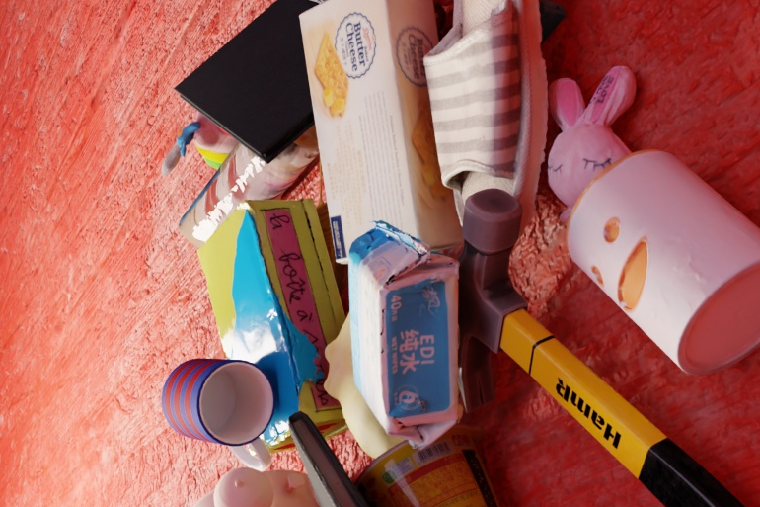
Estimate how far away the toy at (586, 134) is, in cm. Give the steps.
Opposite edges: (570, 78), (563, 222)
Real size across the view ≈ 9.3 cm
Size in pixels = √((570 - 563)² + (222 - 78)²) = 144 px
Focal length ≈ 910 px
Depth = focal length × real size / size in pixels = 910 × 9.3 / 144 = 58.8 cm
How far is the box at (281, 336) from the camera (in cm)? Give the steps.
Opposite edges: (258, 200), (326, 437)
Real size across the view ≈ 23.2 cm
Size in pixels = √((326 - 258)² + (437 - 200)²) = 247 px
Depth = focal length × real size / size in pixels = 910 × 23.2 / 247 = 85.5 cm
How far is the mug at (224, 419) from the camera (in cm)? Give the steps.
Opposite edges: (161, 408), (274, 408)
Real size across the view ≈ 10.1 cm
Size in pixels = 274 - 161 = 113 px
Depth = focal length × real size / size in pixels = 910 × 10.1 / 113 = 81.3 cm
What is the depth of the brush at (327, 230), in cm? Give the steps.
Opposite edges: (321, 167), (347, 305)
Real size across the view ≈ 13.6 cm
Size in pixels = √((347 - 321)² + (305 - 167)²) = 140 px
Depth = focal length × real size / size in pixels = 910 × 13.6 / 140 = 88.4 cm
